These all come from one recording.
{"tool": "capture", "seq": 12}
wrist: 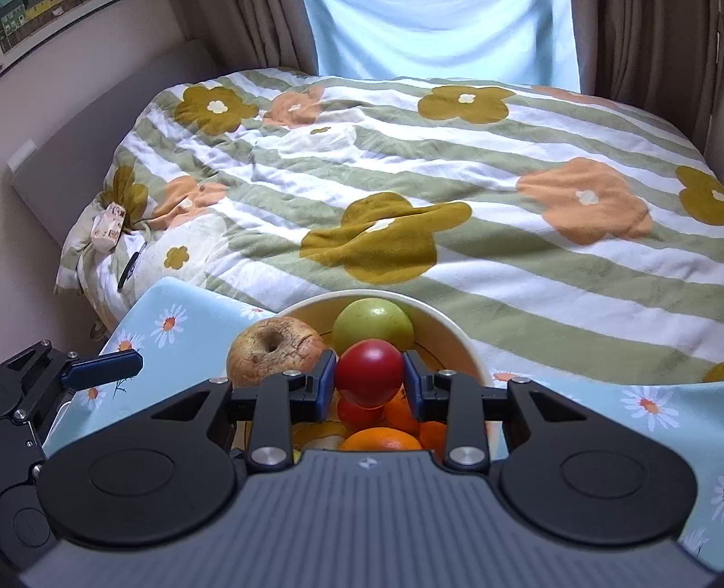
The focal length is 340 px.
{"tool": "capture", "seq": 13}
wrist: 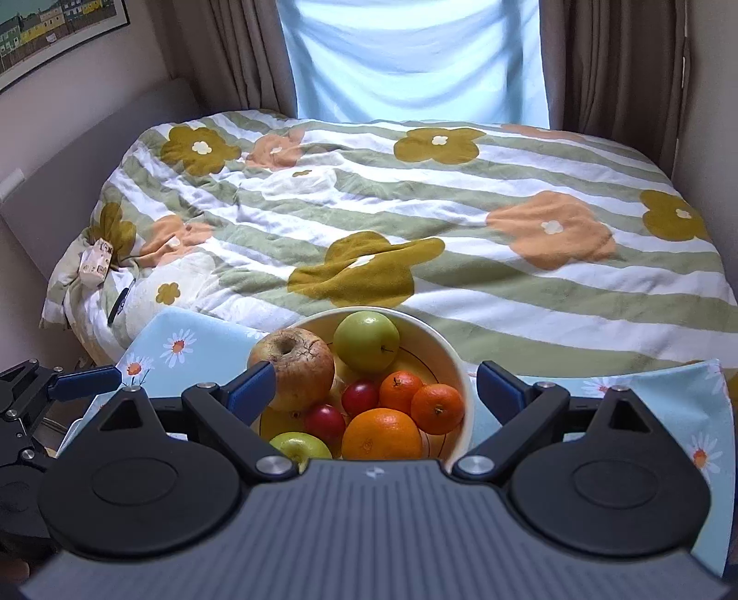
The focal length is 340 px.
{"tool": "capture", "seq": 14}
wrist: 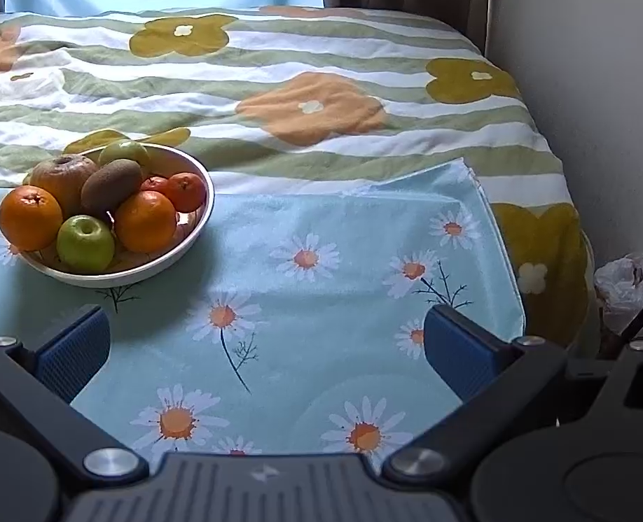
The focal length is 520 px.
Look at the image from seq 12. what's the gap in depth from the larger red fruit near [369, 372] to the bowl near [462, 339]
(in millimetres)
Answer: 86 mm
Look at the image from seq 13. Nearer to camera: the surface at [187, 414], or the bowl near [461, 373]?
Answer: The surface at [187, 414]
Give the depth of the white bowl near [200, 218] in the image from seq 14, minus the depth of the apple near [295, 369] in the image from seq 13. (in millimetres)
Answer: 224 mm
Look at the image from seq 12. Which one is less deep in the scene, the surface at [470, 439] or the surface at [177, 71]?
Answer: The surface at [470, 439]
